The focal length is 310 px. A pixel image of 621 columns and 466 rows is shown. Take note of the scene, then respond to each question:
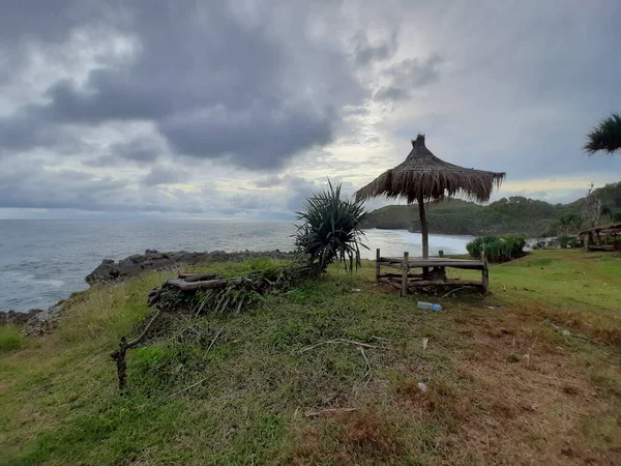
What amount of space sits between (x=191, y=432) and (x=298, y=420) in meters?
0.77

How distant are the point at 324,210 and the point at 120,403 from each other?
477cm

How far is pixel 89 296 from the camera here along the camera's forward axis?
801 centimetres

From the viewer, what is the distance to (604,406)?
2449 mm

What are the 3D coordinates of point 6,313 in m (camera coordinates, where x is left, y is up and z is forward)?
(8.49, -2.24, 8.55)

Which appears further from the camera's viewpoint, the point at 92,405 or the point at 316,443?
the point at 92,405

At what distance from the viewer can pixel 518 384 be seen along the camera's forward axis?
2746 millimetres

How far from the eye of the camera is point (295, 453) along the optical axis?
6.26ft

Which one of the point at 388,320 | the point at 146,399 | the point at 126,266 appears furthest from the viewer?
the point at 126,266

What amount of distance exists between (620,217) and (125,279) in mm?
27740

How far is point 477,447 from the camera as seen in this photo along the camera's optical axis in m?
1.96

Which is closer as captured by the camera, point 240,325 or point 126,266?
point 240,325

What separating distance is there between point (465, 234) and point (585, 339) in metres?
34.4

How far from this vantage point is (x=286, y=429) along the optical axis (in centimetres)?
215

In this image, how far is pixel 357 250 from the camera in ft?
21.5

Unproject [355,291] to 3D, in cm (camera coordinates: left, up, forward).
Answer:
(-86, -111, 582)

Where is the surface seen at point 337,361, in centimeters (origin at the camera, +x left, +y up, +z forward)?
(-27, -126, 299)

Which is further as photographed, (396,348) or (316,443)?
(396,348)

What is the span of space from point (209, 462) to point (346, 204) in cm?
531

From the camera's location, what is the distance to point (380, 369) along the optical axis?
2922mm

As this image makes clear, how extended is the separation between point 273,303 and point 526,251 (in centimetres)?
1561

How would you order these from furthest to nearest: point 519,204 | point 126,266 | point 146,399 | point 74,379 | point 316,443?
1. point 519,204
2. point 126,266
3. point 74,379
4. point 146,399
5. point 316,443

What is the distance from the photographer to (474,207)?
45.2 meters
